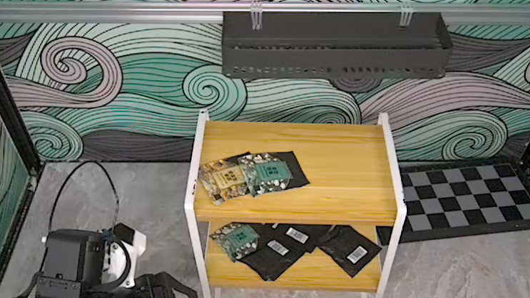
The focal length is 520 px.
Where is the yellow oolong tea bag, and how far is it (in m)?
(223, 179), 0.743 m
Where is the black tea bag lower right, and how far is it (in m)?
(351, 248), 0.877 m
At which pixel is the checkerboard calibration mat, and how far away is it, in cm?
(437, 199), 111.8 cm
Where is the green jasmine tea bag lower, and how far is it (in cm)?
(238, 240), 88.6 cm
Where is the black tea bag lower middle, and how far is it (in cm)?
(336, 240), 88.6 cm
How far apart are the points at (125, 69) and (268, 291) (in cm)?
54.8
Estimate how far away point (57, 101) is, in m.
1.173
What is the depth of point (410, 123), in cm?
120.7
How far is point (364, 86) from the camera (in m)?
1.129
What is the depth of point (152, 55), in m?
1.069
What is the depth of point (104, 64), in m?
1.089
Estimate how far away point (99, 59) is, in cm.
107.6
